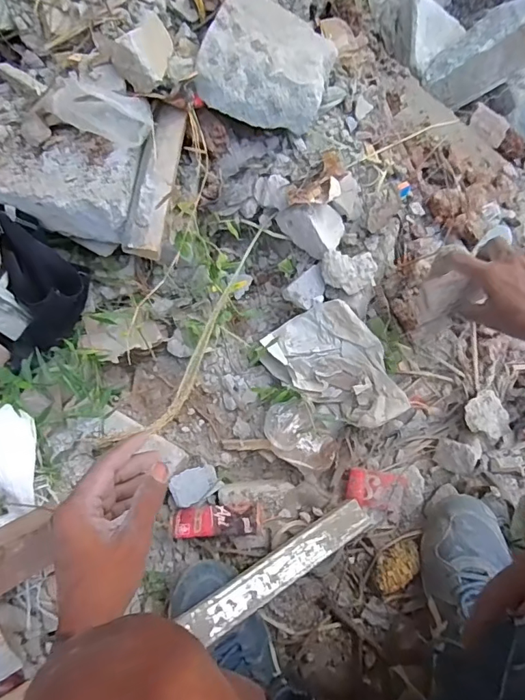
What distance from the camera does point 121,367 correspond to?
0.657 meters

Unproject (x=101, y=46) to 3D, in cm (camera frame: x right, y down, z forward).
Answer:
(-16.7, -31.5, 49.1)

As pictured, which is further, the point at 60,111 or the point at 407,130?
the point at 407,130

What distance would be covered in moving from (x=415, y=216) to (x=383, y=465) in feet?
1.116

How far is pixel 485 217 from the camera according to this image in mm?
635

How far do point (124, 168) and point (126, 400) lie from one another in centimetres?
29.8

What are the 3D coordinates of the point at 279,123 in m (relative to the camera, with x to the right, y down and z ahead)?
(0.021, -0.274, 0.571)

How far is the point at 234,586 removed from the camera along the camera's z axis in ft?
1.587

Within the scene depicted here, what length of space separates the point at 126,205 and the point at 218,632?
445 mm

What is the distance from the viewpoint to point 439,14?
841 mm

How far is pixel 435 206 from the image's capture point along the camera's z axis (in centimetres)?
64.7

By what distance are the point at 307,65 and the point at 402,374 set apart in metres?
0.392

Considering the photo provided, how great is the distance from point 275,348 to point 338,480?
18.4 centimetres

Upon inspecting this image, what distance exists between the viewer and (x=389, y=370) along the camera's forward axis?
61.5cm

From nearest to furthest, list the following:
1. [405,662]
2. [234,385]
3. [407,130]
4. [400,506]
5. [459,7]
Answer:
[405,662] → [400,506] → [234,385] → [407,130] → [459,7]

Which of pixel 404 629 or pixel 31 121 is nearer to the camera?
pixel 31 121

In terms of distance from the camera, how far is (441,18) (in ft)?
2.754

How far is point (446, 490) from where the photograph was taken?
588 mm

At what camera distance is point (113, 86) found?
49.4 cm

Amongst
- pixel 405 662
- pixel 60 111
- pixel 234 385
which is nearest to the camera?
pixel 60 111

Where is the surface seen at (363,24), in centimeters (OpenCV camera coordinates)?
(18.3, -59.1, 85.9)

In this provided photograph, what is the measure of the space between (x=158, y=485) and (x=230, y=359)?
0.997 feet
